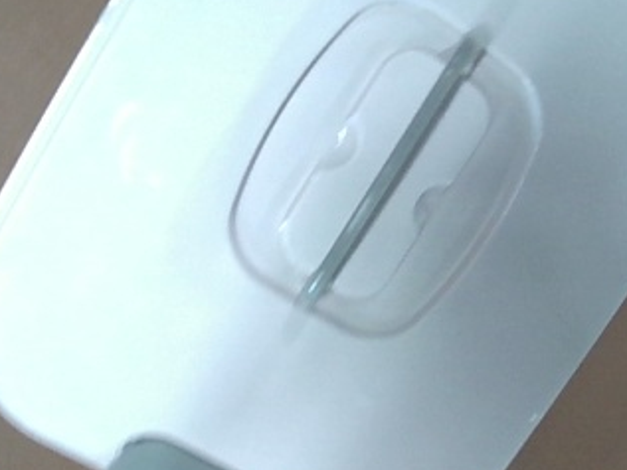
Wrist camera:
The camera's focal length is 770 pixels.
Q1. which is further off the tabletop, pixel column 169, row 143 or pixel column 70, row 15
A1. pixel column 169, row 143

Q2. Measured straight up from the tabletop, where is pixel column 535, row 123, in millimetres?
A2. 145

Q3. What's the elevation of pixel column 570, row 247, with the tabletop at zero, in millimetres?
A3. 144

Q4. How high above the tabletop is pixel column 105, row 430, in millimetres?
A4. 150

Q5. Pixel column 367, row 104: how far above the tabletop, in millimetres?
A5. 148

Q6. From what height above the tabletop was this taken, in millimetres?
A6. 450

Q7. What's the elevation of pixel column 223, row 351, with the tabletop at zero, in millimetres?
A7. 149

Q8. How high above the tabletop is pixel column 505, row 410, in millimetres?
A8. 143

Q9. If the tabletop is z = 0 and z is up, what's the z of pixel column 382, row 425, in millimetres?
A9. 147

